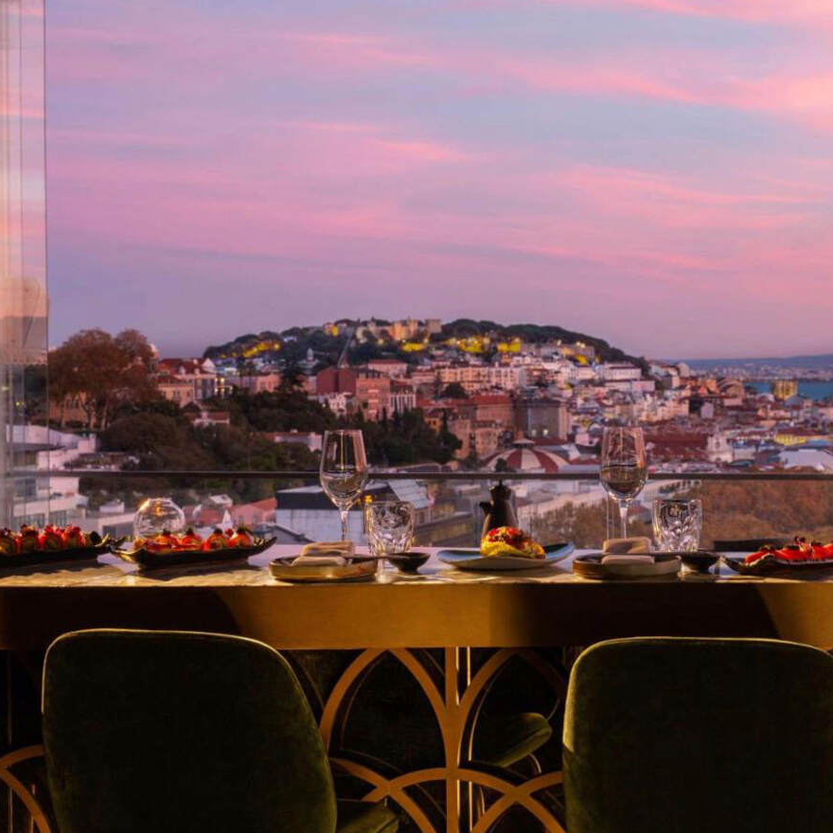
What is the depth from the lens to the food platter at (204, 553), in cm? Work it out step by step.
Opposite edges: (115, 553), (271, 547)
True size across the line of sight ≈ 29.0 cm
Size in the image = √((271 − 115)² + (553 − 547)²) = 156 px
Focal length ≈ 1280 px
Depth = focal length × true size / size in the image = 1280 × 29.0 / 156 = 237.9 cm
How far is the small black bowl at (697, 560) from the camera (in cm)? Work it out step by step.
Opposite edges: (680, 558), (719, 558)
True size across the line of sight ≈ 6.9 cm
Size in the image = 719 − 680 = 39 px
Depth = focal length × true size / size in the image = 1280 × 6.9 / 39 = 226.5 cm
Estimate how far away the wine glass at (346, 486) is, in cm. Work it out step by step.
Opposite edges: (343, 428), (343, 542)
True size across the line of sight ≈ 21.0 cm
Size in the image = 542 − 428 = 114 px
Depth = focal length × true size / size in the image = 1280 × 21.0 / 114 = 235.8 cm
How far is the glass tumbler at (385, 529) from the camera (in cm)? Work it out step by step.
Opposite edges: (384, 499), (384, 556)
True size across the line of sight ≈ 10.6 cm
Size in the image = 556 − 499 = 57 px
Depth = focal length × true size / size in the image = 1280 × 10.6 / 57 = 238.0 cm
